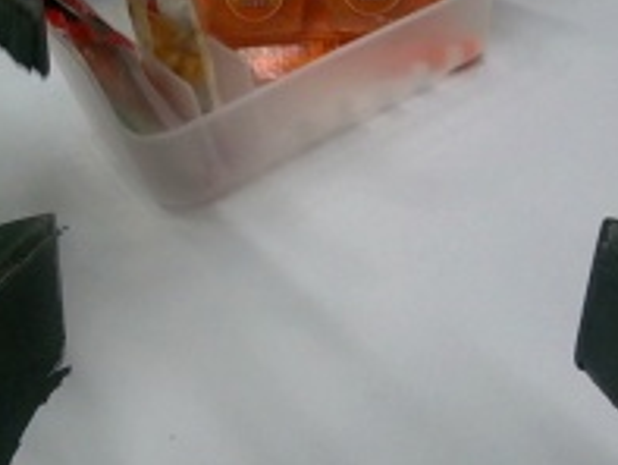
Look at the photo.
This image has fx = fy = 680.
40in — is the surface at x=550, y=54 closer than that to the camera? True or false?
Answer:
true
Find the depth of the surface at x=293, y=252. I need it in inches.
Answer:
roughly 12.0in
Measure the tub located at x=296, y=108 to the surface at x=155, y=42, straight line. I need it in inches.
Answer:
roughly 2.9in
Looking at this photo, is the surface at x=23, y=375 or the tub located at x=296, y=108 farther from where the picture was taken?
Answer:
the tub located at x=296, y=108
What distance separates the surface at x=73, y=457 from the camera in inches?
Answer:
roughly 9.5in
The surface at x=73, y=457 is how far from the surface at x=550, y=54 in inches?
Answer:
roughly 12.8in
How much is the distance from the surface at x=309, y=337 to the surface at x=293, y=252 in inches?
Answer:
roughly 1.9in
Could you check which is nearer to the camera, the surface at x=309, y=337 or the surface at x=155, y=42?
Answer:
the surface at x=309, y=337
